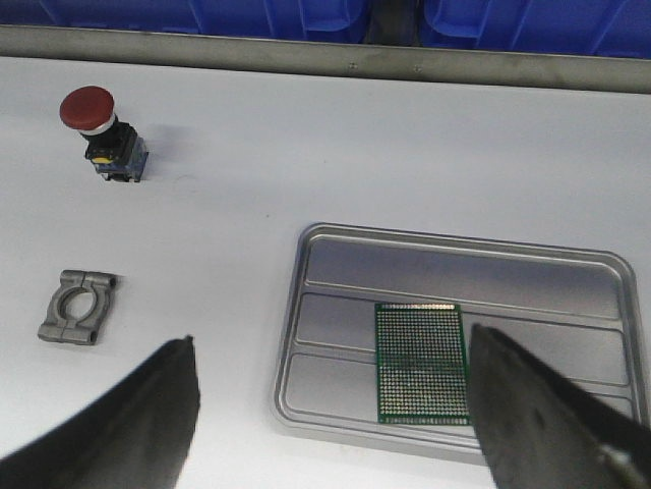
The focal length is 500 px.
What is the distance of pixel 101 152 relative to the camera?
1.229 feet

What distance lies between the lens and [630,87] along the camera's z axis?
1.376ft

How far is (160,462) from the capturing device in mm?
94

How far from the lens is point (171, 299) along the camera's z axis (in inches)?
14.09

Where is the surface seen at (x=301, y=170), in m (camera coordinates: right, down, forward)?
(-0.022, -0.052, 0.405)

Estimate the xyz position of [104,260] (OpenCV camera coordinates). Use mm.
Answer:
(-168, 20, 375)

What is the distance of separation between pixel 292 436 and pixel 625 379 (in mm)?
211

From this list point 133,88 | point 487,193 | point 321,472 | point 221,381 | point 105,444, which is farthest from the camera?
point 133,88

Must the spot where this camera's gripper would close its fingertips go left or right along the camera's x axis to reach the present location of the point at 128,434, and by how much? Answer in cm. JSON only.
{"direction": "left", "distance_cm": 3.3}

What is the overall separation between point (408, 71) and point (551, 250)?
0.195 meters

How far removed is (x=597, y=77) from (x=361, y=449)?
346 mm

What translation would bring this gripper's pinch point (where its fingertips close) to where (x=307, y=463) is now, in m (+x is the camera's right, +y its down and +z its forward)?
(-0.014, 0.106, 0.186)

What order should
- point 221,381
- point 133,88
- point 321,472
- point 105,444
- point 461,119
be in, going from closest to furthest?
1. point 105,444
2. point 321,472
3. point 221,381
4. point 461,119
5. point 133,88

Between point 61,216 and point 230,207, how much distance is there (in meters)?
0.133

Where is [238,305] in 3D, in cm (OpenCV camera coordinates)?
(-6.4, 5.0, 35.3)

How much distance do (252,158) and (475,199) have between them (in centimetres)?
18.2

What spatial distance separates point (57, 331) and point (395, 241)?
0.241 meters

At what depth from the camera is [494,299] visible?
1.125ft

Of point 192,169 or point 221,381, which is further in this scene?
point 192,169

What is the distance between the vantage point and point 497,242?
0.358 m

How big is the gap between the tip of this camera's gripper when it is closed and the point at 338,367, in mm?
217

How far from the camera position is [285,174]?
403 millimetres

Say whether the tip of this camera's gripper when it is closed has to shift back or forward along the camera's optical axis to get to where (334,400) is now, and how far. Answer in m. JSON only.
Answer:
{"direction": "forward", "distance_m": 0.200}

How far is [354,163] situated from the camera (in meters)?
0.405

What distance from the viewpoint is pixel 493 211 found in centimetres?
37.8

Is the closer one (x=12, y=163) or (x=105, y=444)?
(x=105, y=444)

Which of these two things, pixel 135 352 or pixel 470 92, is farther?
pixel 470 92
